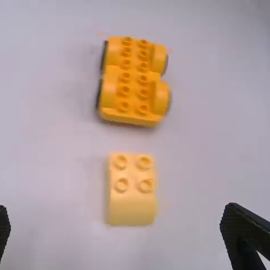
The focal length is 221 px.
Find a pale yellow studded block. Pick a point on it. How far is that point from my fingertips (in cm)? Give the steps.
Where the fingertips would meet: at (116, 216), depth ≈ 9.5 cm
Pale yellow studded block: at (132, 190), depth ≈ 14.3 cm
Forward = object depth − fingertip depth = 14.3 − 9.5 = 4.8 cm
Right of the fingertips ≈ 1.0 cm
Down from the fingertips ≈ 0.0 cm
Distance = √(forward² + right² + down²) = √(4.8² + 1.0² + 0.0²) = 4.9 cm
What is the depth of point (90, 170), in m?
0.170
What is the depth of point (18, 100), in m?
0.188
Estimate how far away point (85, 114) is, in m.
0.193
